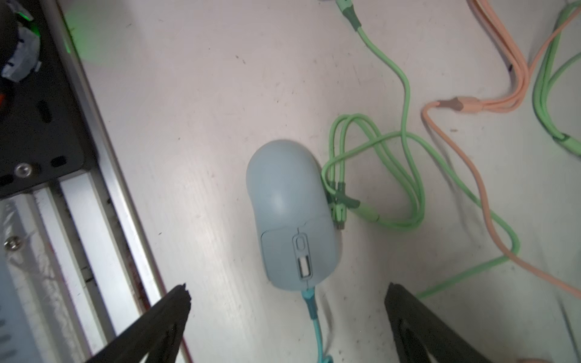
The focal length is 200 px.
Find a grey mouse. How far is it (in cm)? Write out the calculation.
Position in the image: (295, 228)
Edges: (255, 222), (328, 206)
Span in the image = √((328 - 255)² + (222 - 206)²) = 75 px
Physical span ≈ 5.7 cm
Distance = focal length × physical span / span in the image = 200 × 5.7 / 75 = 15.2 cm
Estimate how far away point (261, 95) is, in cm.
17.4
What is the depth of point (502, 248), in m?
0.183
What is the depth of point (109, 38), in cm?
16.2
